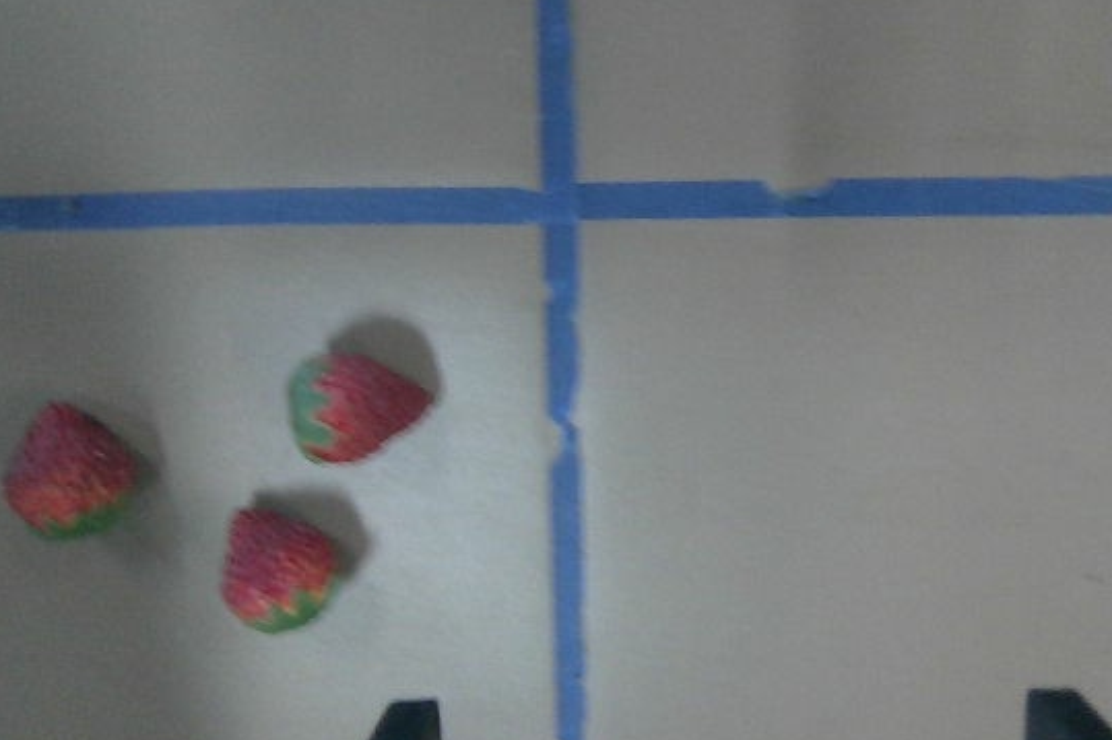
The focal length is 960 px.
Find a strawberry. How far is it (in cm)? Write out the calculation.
Pixel: (355, 402)
Edge pixels: (296, 440), (392, 369)
Size in pixels = √((392 - 296)² + (440 - 369)²) = 119 px
Real size ≈ 3.1 cm
Depth = focal length × real size / size in pixels = 960 × 3.1 / 119 = 25.0 cm
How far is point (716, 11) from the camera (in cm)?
23.6
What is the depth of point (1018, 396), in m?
0.260
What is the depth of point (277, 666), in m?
0.308
